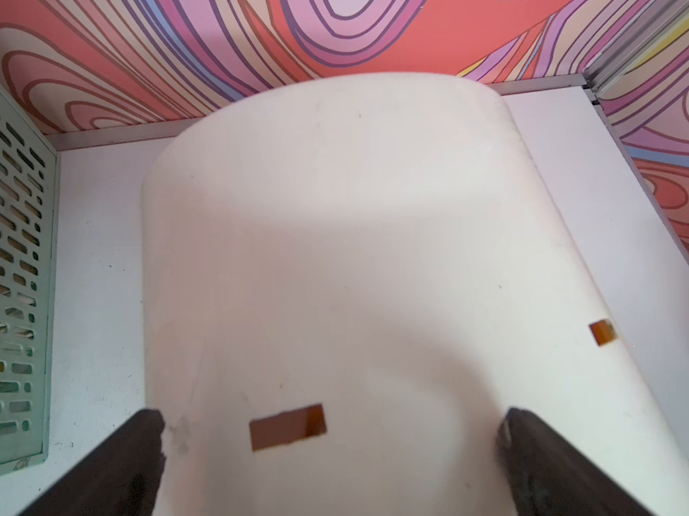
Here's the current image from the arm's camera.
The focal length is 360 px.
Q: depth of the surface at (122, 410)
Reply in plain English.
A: From the lens, the surface at (122, 410) is about 29.9 centimetres away.
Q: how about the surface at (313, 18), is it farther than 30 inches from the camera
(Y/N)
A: N.
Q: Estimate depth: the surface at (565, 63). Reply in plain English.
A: From the viewpoint of this photo, the surface at (565, 63) is 55.3 centimetres away.
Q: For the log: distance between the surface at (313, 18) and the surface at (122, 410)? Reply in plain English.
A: The estimated distance from the surface at (122, 410) to the surface at (313, 18) is 38.2 centimetres.
